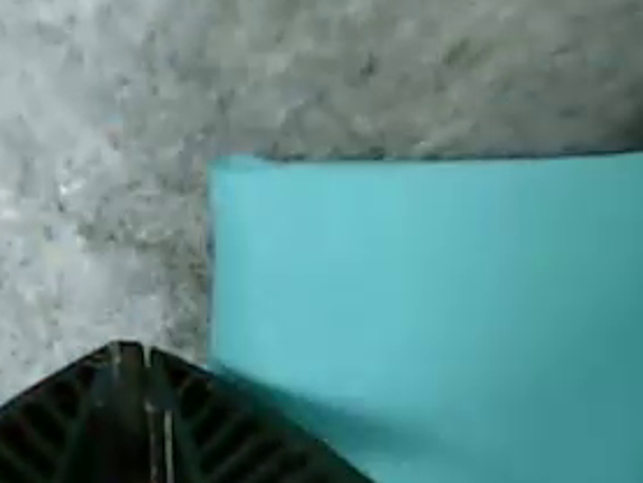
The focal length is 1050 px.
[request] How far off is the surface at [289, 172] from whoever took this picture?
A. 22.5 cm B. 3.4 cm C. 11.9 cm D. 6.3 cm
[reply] C
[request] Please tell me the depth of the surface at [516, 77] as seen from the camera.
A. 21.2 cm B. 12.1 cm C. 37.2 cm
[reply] B
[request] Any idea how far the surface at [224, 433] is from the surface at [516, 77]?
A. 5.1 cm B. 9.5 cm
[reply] A
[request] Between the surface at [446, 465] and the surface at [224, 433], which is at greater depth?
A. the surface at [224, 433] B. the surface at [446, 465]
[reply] B
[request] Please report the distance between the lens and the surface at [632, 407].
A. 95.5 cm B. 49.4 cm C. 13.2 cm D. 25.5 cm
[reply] C
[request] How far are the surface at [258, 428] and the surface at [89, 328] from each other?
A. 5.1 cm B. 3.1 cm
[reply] B
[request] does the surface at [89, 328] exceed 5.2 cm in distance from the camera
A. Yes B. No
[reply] A
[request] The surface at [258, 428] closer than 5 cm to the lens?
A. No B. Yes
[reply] A
